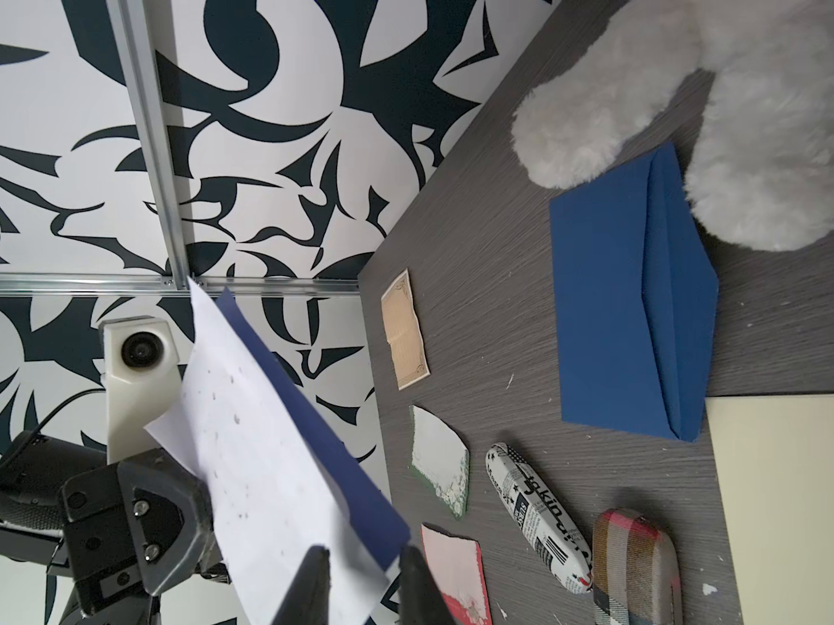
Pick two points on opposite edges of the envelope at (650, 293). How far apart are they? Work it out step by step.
Physical span ≈ 14.4 cm
Edges: (554, 298), (717, 290)
Span in the image = √((717 − 554)² + (298 − 290)²) = 163 px
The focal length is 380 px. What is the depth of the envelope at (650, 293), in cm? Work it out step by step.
Distance from the camera = focal length × physical span / span in the image = 380 × 14.4 / 163 = 33.6 cm
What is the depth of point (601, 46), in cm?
23.9
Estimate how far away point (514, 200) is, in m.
0.460
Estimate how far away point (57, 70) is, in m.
0.411
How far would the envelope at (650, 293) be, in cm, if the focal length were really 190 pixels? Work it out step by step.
Distance from the camera = focal length × physical span / span in the image = 190 × 14.4 / 163 = 16.8 cm
